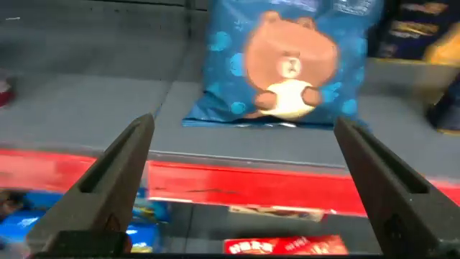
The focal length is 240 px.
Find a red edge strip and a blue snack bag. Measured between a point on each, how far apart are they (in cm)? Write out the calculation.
Red edge strip: at (34, 170), depth ≈ 24.4 cm
Blue snack bag: at (284, 64), depth ≈ 22.3 cm
Offset across the image ≈ 27.8 cm
Depth offset = 24.4 - 22.3 = 2.1 cm
Total distance = √(offset across the image² + depth offset²) = √(27.8² + 2.1²) = 27.9 cm
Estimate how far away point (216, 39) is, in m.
0.229
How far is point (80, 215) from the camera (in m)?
0.066
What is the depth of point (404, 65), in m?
0.416
